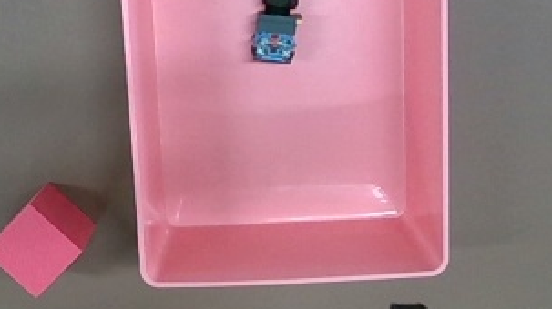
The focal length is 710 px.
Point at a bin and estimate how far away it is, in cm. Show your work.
Location: (279, 260)
Edge pixels: (125, 79), (447, 64)
Apparent size = √((447 - 125)² + (79 - 64)²) = 322 px
Real size ≈ 24.1 cm
Depth = focal length · real size / apparent size = 710 · 24.1 / 322 = 53.1 cm
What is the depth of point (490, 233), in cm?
64.0
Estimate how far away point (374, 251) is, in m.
0.578
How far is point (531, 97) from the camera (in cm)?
62.1
